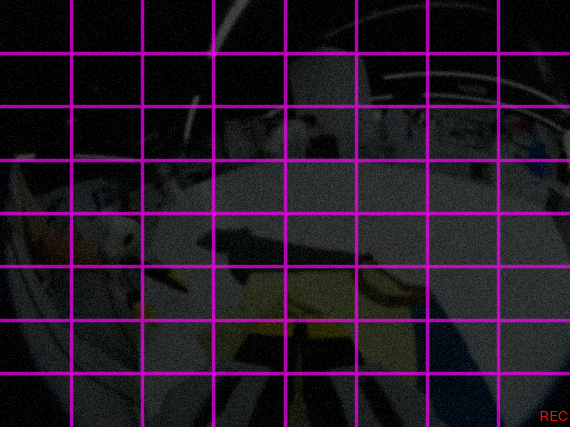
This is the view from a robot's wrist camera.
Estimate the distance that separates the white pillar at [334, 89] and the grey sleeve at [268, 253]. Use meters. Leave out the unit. 2.989
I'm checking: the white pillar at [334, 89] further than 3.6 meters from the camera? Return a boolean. false
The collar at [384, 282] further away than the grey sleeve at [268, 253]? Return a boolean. false
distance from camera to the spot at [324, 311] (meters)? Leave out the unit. 0.228
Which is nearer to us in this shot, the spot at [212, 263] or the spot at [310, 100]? spot at [212, 263]
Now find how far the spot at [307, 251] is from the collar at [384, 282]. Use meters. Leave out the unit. 0.162
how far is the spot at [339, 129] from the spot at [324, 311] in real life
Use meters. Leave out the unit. 2.901
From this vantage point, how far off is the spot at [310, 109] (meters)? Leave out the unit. 2.826
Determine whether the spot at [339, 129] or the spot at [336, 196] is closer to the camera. spot at [336, 196]
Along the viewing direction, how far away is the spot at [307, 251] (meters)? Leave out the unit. 0.367
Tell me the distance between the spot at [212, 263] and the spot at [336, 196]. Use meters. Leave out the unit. 0.435
